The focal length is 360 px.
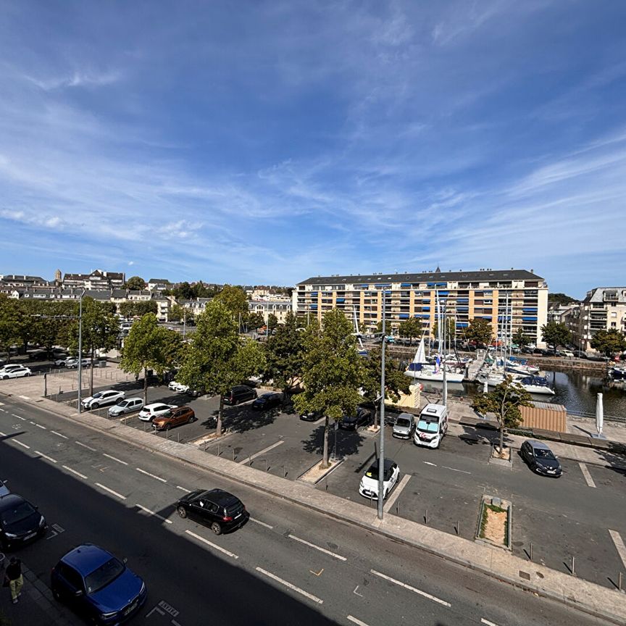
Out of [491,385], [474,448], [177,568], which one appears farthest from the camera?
[491,385]

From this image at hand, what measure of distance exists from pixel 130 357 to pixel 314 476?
22068 millimetres

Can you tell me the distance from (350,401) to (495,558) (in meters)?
9.82

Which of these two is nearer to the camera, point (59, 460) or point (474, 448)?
point (59, 460)

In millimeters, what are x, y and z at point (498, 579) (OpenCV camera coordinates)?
(6958, 10035, 13570)

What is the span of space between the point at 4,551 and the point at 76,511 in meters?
2.96

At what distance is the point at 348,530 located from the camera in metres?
16.4

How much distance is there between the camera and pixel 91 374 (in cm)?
3641

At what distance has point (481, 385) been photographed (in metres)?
62.8

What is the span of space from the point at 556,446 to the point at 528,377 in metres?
38.6

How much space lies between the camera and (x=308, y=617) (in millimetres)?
11352

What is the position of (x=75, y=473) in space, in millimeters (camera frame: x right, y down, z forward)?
(-14059, 9508, 21391)

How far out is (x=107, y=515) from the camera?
1692cm

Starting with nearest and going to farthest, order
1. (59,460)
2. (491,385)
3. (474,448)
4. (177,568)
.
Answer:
(177,568), (59,460), (474,448), (491,385)

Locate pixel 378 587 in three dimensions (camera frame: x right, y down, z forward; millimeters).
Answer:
(2323, 9740, 12789)

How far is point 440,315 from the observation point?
6762 centimetres

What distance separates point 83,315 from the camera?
39344mm

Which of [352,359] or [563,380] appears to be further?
[563,380]

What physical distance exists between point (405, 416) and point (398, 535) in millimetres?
14752

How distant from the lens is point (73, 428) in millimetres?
30000

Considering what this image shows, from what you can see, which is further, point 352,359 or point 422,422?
point 422,422

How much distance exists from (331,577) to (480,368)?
68355 millimetres

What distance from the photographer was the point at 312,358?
74.1 ft
